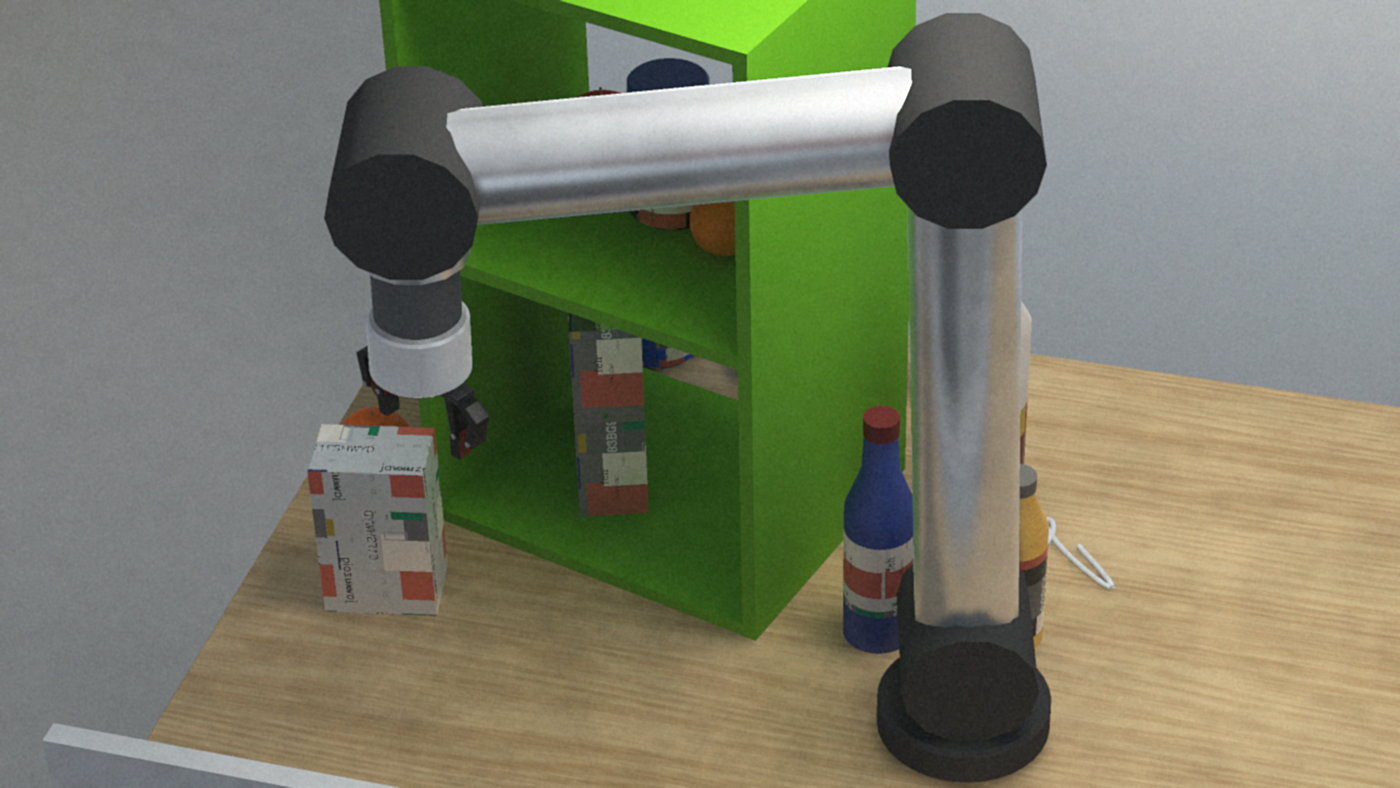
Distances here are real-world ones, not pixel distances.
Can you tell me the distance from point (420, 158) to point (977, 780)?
0.717 metres

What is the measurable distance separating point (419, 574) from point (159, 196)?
7.093 ft

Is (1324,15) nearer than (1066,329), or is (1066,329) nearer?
(1324,15)

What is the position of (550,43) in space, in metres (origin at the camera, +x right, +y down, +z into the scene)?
(-0.130, -0.305, 2.643)

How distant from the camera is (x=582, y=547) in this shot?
105.35 inches

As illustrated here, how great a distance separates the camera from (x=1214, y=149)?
312.5 cm

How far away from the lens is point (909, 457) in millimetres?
2788

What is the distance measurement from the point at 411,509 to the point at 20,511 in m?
1.615

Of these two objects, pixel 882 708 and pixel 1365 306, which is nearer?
pixel 882 708

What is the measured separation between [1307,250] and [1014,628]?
0.922 m

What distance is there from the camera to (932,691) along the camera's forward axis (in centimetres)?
240.2

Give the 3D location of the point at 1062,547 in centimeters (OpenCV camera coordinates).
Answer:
(31.9, 13.5, 267.3)

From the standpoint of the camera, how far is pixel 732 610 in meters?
2.604

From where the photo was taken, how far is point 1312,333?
3.226 meters

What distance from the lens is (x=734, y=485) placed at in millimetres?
2740

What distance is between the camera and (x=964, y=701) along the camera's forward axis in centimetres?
240.8

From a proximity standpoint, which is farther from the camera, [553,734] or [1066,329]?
[1066,329]
